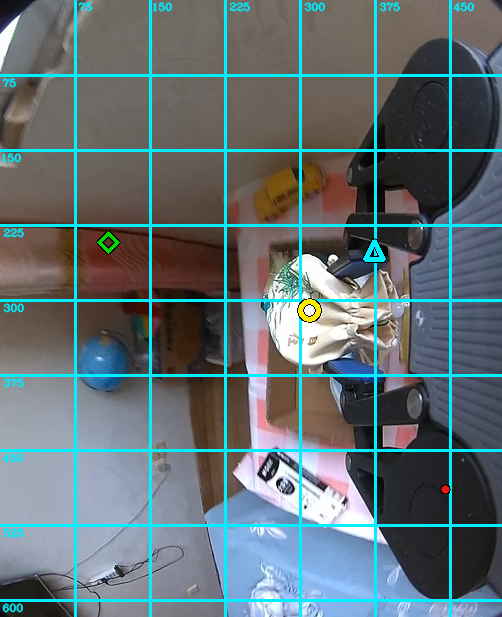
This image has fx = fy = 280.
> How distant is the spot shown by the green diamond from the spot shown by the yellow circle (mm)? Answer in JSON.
{"result_mm": 683}
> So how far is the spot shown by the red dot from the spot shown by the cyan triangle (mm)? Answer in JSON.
{"result_mm": 77}
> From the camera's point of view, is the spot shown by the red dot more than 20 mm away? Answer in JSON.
{"result": true}
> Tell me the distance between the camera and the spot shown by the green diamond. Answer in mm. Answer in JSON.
{"result_mm": 640}
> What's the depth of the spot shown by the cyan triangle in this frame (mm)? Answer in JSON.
{"result_mm": 93}
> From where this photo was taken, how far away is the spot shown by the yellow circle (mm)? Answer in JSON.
{"result_mm": 135}
